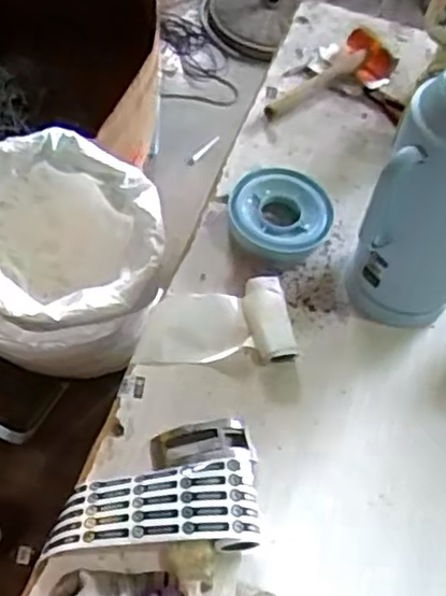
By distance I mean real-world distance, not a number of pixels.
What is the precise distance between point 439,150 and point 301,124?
45.5 cm

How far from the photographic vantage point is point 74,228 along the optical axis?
1.207 meters

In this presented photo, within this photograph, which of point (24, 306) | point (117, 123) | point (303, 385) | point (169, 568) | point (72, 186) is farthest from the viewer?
point (117, 123)

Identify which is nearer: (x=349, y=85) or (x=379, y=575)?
(x=379, y=575)

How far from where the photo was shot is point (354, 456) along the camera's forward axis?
905mm

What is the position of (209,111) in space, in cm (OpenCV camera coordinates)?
(-4.4, -52.0, 204.2)

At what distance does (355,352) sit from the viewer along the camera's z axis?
98.5 cm

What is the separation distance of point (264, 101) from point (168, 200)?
86.7cm

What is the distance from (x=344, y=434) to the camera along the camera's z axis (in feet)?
3.024

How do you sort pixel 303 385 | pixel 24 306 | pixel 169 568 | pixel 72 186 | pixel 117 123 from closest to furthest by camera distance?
pixel 169 568, pixel 303 385, pixel 24 306, pixel 72 186, pixel 117 123

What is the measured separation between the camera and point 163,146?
1943 mm

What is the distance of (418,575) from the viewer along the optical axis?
0.818 meters

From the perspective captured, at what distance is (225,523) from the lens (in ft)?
2.526

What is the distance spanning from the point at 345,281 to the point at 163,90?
127.7cm

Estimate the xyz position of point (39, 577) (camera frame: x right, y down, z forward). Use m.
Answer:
(-0.214, 0.324, 0.765)

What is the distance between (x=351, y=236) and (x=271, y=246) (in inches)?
5.59

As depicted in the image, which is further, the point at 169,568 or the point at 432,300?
the point at 432,300

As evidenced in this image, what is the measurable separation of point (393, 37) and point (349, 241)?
0.437 metres

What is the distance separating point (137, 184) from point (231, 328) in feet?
1.137

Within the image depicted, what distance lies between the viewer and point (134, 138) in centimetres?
144.5

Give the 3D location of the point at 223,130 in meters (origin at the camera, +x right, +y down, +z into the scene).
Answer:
(-0.004, -0.459, 2.008)

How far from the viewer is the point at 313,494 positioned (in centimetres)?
86.6

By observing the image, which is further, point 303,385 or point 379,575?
point 303,385
